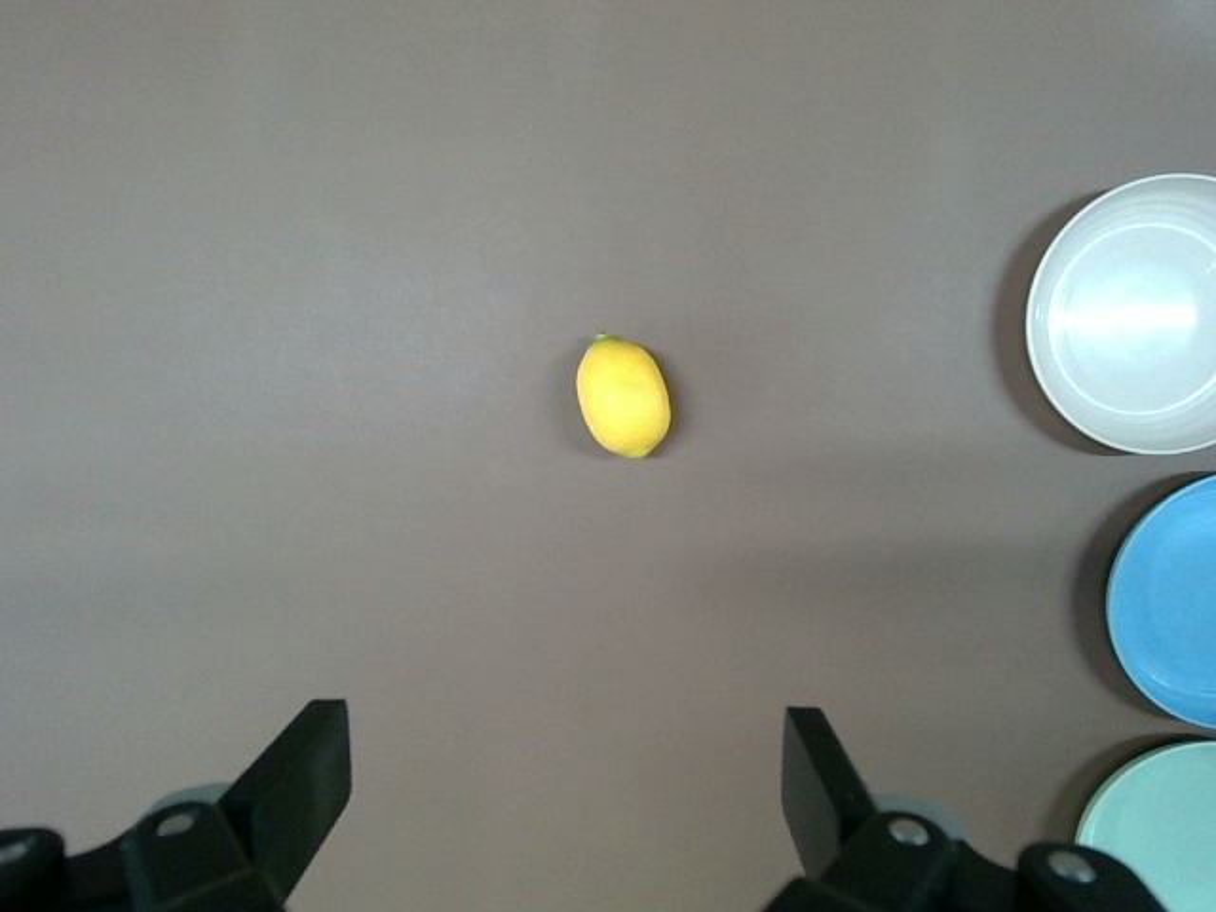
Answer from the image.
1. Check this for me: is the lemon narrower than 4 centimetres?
No.
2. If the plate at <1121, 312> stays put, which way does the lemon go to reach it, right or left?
right
